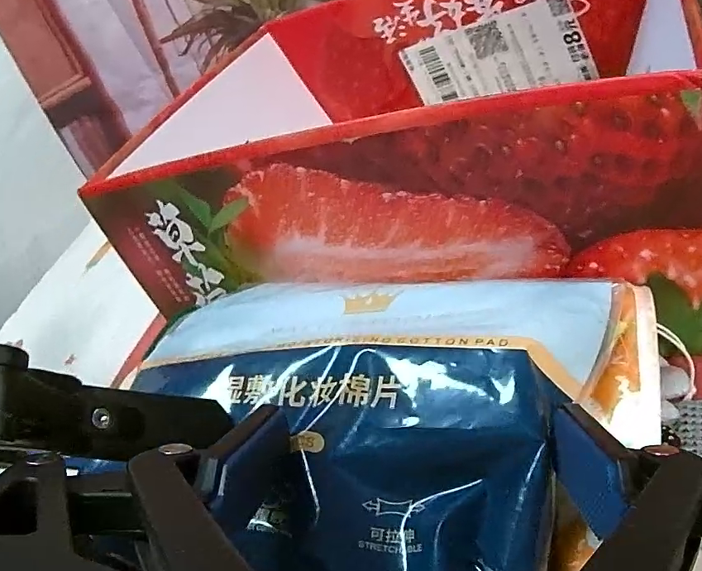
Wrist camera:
Now find how far the box at 448,179 is from the spot at 86,55. Answer in inches. 33.6 inches
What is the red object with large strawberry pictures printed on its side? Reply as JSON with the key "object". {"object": "open box"}
Of the two, the spot at 426,261 and the spot at 86,55, which is closest to the camera? the spot at 426,261
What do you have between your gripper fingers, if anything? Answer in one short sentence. A dark blue and light blue plastic pack of cotton pads is between my gripper fingers.
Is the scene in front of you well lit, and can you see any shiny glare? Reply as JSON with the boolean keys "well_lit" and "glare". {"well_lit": true, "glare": true}
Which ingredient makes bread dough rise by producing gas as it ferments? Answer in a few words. Yeast
